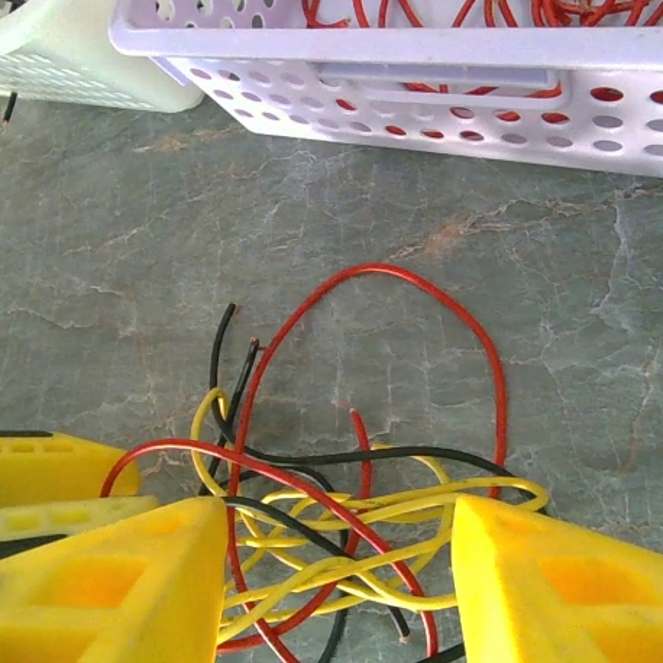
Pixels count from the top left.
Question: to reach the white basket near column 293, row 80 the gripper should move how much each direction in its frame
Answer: Left by 0.017 m / up by 0.059 m / forward by 0.145 m.

